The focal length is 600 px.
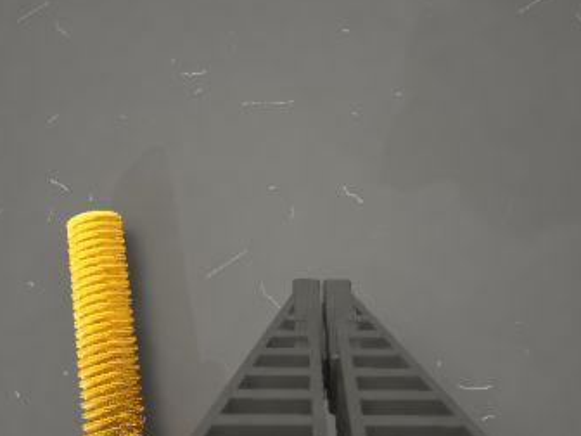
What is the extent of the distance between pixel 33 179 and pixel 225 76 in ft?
0.298

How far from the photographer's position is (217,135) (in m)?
0.241

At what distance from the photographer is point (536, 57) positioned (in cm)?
22.6

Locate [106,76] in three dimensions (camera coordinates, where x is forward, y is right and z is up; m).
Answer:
(0.259, -0.082, 0.062)

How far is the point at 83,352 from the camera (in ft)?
0.661

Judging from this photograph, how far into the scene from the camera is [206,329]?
0.220 meters

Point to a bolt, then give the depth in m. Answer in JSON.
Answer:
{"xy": [106, 383], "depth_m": 0.197}

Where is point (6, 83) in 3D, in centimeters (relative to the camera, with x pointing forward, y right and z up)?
(26.8, -13.0, 6.1)

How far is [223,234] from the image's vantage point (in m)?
0.229

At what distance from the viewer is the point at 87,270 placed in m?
0.209

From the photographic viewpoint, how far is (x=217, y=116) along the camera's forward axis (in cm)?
24.4

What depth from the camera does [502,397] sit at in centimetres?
19.7
